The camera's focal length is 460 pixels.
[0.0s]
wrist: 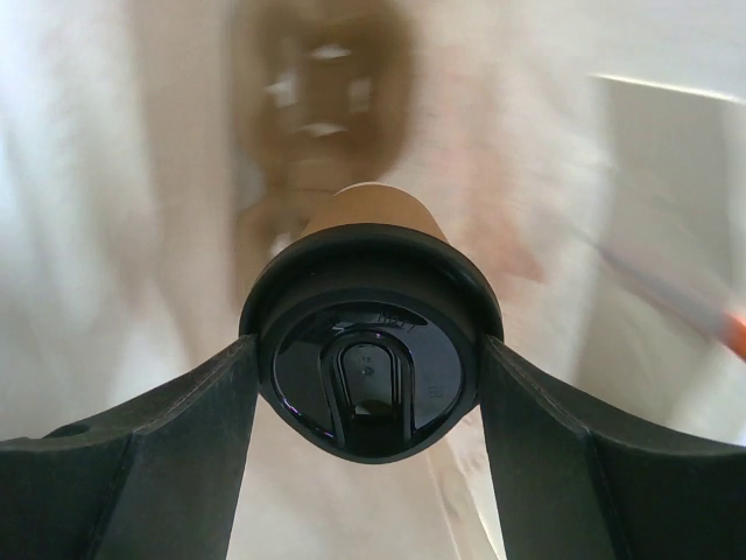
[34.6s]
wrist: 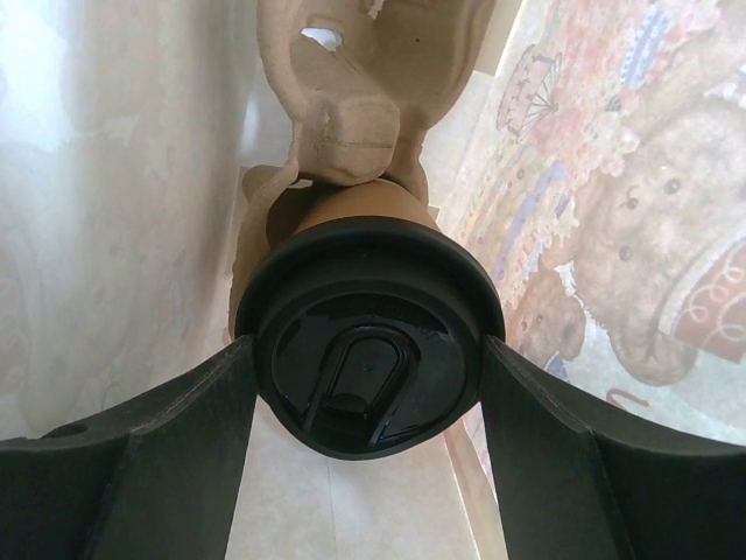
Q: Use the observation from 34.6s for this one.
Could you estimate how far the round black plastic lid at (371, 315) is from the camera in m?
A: 0.13 m
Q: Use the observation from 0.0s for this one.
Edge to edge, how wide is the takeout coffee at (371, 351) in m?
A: 0.08 m
